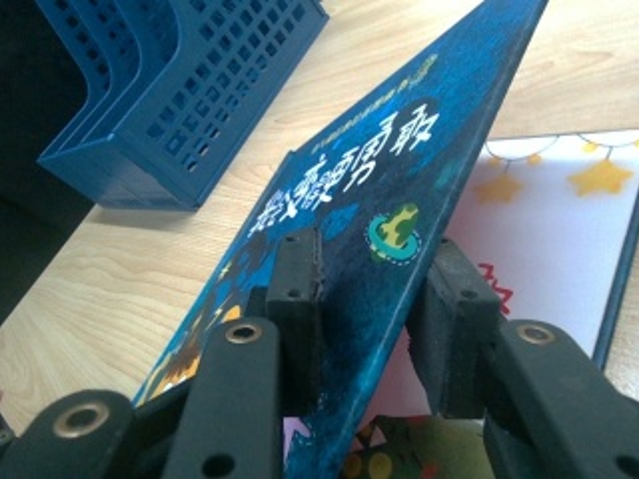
point (120, 360) vs point (266, 354) nearer ... Point (266, 354).
point (454, 150) z-depth ... 4 inches.
viewer distance to point (132, 54) ... 19 inches.
